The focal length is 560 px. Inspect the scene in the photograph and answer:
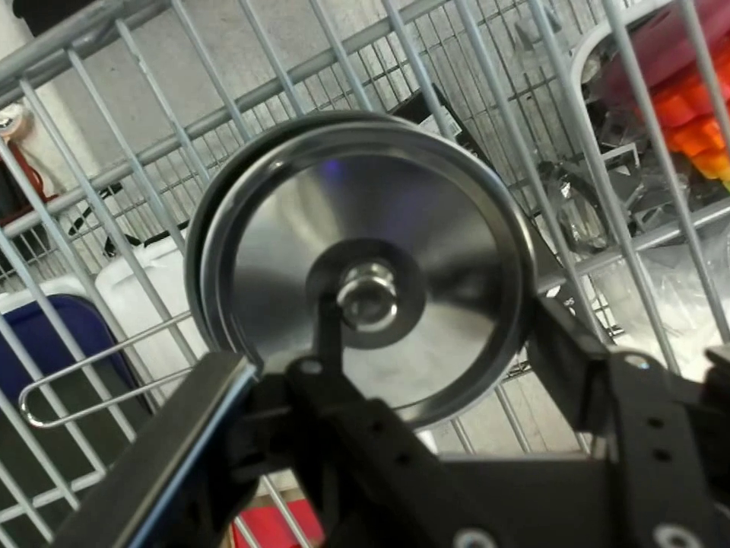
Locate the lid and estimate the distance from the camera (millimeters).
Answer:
[419,201], 167 millimeters

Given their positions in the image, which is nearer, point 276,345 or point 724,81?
point 276,345

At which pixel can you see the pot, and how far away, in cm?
(195, 250), 17.0 cm

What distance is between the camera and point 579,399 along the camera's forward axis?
0.14 metres

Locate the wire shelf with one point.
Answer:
(1, 85)

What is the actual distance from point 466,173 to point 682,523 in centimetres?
10.8

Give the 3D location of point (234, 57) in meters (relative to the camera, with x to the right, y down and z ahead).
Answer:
(-0.199, -0.330, 0.845)

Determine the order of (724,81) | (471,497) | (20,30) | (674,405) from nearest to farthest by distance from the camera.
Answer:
(471,497) → (674,405) → (724,81) → (20,30)

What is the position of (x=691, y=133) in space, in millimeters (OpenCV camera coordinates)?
(312, -135, 548)

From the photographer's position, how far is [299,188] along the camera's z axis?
166 mm

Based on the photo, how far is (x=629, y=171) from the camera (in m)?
0.67

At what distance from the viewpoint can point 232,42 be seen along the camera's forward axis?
839mm

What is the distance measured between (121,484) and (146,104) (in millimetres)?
892

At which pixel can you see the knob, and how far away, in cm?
(368, 298), 16.9 cm

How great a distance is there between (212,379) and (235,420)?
0.042ft

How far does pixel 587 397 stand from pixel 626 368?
0.01m

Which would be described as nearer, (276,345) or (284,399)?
(284,399)

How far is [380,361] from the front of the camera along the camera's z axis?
182 mm

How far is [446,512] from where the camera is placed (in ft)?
0.25

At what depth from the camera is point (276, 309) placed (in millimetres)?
179

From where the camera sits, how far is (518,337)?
0.18 m
